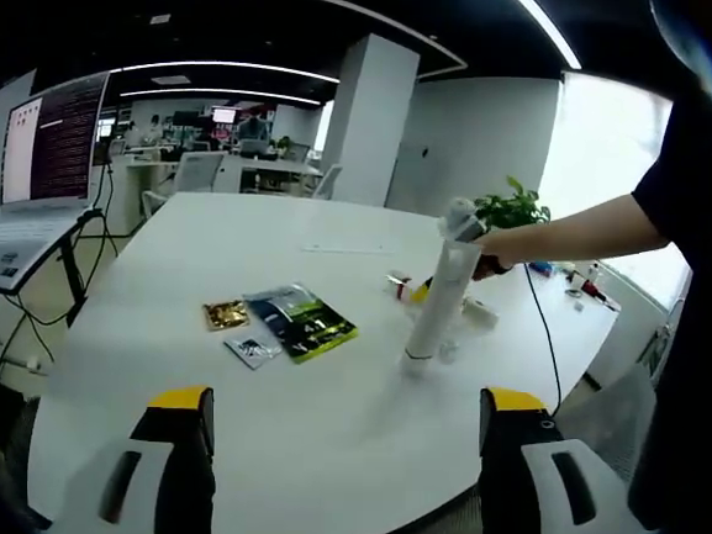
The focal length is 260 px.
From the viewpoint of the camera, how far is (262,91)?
16.339ft

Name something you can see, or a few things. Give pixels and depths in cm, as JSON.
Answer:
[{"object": "small pale packet", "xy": [248, 349], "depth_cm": 30.1}, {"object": "white table", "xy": [258, 422], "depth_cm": 21.6}, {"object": "green sachet", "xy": [300, 322], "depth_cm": 37.3}, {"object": "tall white bottle", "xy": [432, 303], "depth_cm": 28.7}, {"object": "gold sachet", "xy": [222, 313], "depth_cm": 34.8}]

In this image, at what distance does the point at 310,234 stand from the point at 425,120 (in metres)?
3.680

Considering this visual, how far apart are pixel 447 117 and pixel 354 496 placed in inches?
154.70

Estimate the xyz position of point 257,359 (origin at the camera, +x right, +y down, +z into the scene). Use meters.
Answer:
(-0.122, 0.114, 0.292)

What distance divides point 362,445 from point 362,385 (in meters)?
0.085

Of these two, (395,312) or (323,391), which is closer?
(323,391)

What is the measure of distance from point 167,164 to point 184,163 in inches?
33.69

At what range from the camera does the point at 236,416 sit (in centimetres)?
21.4

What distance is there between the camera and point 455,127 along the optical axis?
2955 millimetres

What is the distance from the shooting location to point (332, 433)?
227 millimetres

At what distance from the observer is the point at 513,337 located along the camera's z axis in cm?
47.2

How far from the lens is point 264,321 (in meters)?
0.358

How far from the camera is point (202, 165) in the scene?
58.75 inches

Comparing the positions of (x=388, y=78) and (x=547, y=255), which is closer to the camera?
(x=547, y=255)

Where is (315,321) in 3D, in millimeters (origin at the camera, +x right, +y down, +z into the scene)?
(-61, 82, 385)

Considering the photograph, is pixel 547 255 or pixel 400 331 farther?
pixel 400 331

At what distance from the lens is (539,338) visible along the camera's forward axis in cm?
48.9
